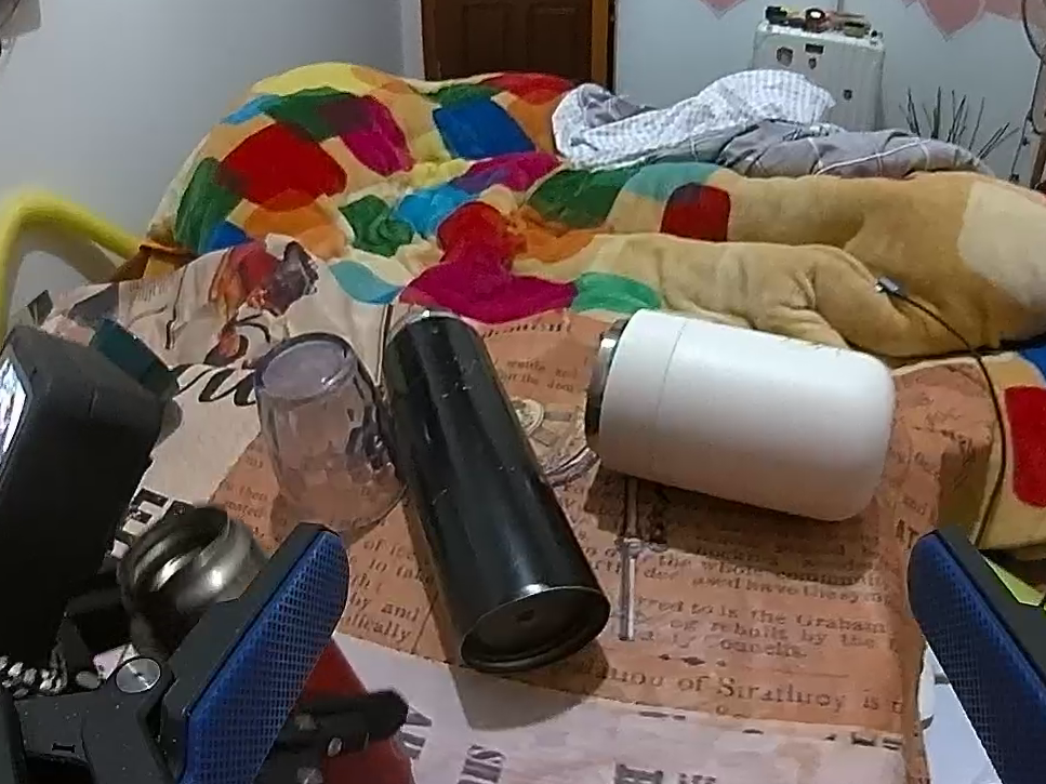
A list of the two items meant to run from left to right was accidentally written right to left. Which item heads that mistaken list, the white tumbler or the black flask?
[A] the white tumbler
[B] the black flask
-> A
To slide the white tumbler toward the black flask, which way do I push it, left or right, from the camera's view?
[A] left
[B] right
-> A
